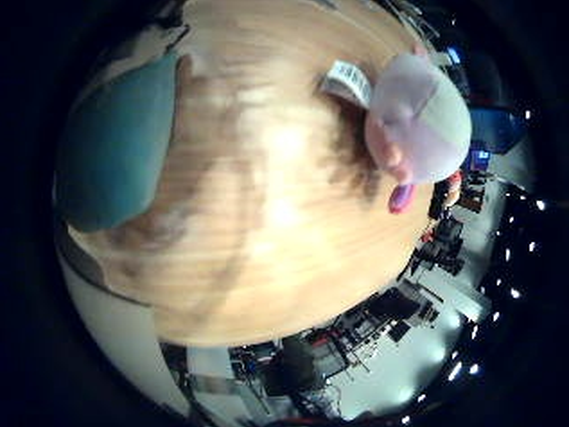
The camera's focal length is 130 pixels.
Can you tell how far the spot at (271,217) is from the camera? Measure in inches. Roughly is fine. 4 in
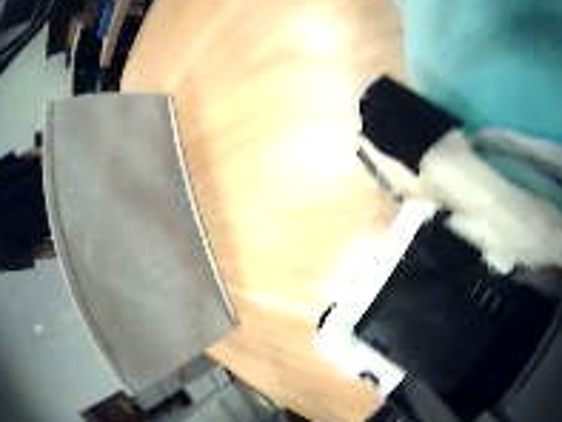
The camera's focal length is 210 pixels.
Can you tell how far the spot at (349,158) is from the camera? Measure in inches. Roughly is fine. 4 in
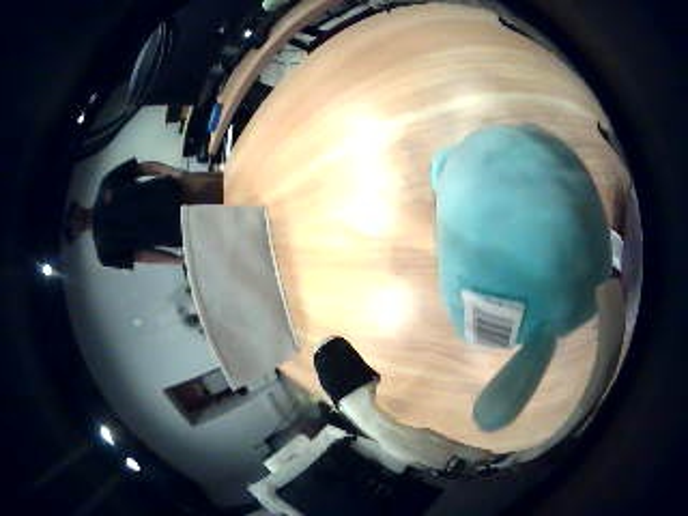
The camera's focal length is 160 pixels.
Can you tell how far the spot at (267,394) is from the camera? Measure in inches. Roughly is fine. 93 in
